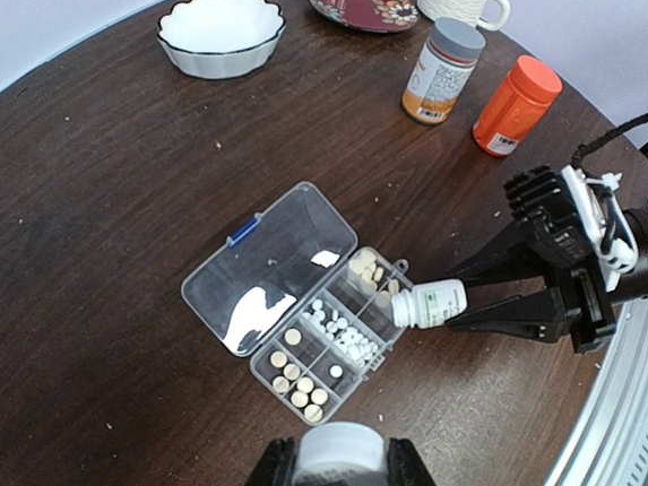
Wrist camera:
**How far from the camera would you say the spot at pixel (402, 132) is?
A) 37.4 cm
B) 21.8 cm**
A

**Distance from camera to the spot at pixel (615, 114) minus distance to the spot at pixel (395, 356): what is it?
A) 3.3 cm
B) 12.1 cm
C) 23.2 cm
D) 6.3 cm**
C

**Check if the spot at pixel (58, 110) is closer to camera than the spot at pixel (302, 321).
A) No
B) Yes**
A

